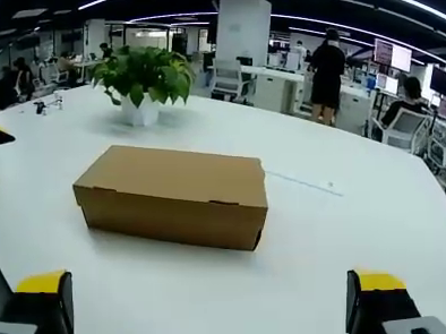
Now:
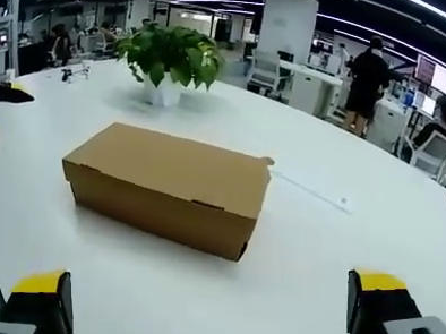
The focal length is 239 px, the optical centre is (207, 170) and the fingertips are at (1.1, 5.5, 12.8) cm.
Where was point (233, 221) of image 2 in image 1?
[247, 214]
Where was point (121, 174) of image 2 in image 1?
[135, 190]
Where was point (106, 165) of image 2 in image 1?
[118, 184]
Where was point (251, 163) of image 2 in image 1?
[248, 164]
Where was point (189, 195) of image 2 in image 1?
[205, 197]
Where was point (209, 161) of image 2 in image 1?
[211, 167]
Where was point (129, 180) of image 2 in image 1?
[146, 194]
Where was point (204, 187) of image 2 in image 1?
[213, 189]
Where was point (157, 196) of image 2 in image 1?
[174, 204]
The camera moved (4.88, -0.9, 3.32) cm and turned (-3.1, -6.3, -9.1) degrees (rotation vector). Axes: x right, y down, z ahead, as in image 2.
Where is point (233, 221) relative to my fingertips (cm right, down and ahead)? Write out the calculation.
Same point in image 1: (247, 214)
Lens distortion: small
Corrected for the turn = (247, 214) rotated by (3.1, 6.3, 9.1) degrees = (267, 210)
Disparity in x = 267 − 233 = 34 px
Pixels from centre = 267 − 207 = 60 px
Depth = (focal length × move right − pixels from centre × move ahead) / disparity = (239 × 4.88 − 60 × 3.32) / 34 = (1166.32 − 199.2) / 34 = 967.12 / 34 = 28.4 cm
Right of the camera ≈ 3.2 cm
Down from the camera ≈ 6.3 cm
Offset = (right, down, depth) − fingertips = (3.2, 6.3, 28.4) − (1.1, 5.5, 12.8) = (2.1, 0.8, 15.6) cm
Between the fingers? no
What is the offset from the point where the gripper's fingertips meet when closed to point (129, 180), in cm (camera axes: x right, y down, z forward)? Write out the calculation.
Same point in image 1: (146, 194)
Lens distortion: small
Corrected for the turn = (146, 194) rotated by (3.1, 6.3, 9.1) degrees = (171, 173)
Disparity in x = 171 − 129 = 42 px
Pixels from centre = 171 − 207 = -36 px
Depth = (focal length × move right − pixels from centre × move ahead) / disparity = (239 × 4.88 − (-36) × 3.32) / 42 = (1166.32 − (-119.52)) / 42 = 1285.84 / 42 = 30.6 cm
Right of the camera ≈ -10.4 cm
Down from the camera ≈ 1.4 cm
Offset = (right, down, depth) − fingertips = (-10.4, 1.4, 30.6) − (1.1, 5.5, 12.8) = (-11.5, -4.1, 17.8) cm
Between the fingers? no
